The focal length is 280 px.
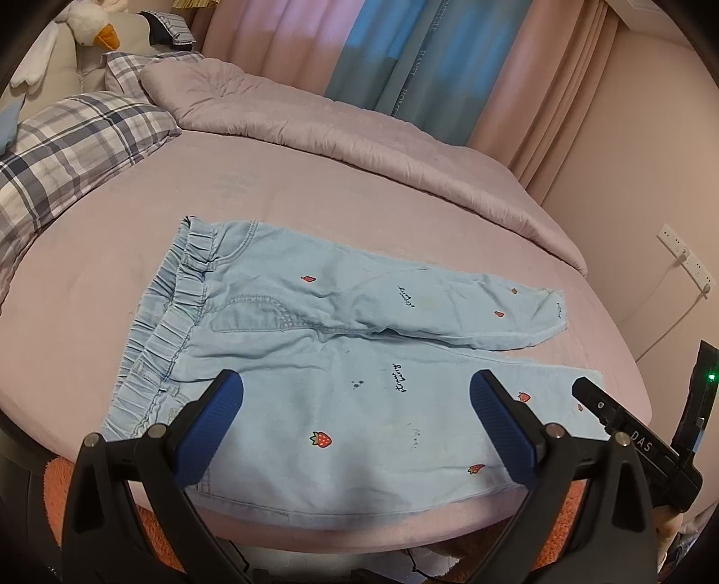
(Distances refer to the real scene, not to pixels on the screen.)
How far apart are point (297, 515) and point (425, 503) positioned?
103mm

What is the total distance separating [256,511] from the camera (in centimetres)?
13.0

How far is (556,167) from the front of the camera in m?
1.294

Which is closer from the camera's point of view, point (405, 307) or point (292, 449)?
point (292, 449)

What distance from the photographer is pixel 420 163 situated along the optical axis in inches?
26.58

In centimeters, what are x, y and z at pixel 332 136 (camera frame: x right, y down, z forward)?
(-7.2, -41.2, 63.6)

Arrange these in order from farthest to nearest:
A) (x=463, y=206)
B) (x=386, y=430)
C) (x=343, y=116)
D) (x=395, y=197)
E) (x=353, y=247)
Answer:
1. (x=343, y=116)
2. (x=463, y=206)
3. (x=395, y=197)
4. (x=353, y=247)
5. (x=386, y=430)

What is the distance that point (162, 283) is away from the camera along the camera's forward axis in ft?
0.667

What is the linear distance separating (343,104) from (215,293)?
121.6 cm

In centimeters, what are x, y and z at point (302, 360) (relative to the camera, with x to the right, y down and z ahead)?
(-5.0, 5.9, 23.5)

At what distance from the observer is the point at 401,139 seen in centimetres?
93.9

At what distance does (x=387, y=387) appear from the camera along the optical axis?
9.62 inches

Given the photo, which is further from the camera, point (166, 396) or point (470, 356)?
point (470, 356)

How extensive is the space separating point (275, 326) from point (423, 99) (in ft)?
4.681

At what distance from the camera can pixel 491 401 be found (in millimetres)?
87

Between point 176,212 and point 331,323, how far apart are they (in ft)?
0.946

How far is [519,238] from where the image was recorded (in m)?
0.764

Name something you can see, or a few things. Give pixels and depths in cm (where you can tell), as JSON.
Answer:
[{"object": "plush duck", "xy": [90, 27]}, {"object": "pink bed", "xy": [134, 234], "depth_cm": 26.3}, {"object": "orange rug", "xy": [59, 489]}, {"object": "folded lilac quilt", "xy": [314, 121], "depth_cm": 65.9}]
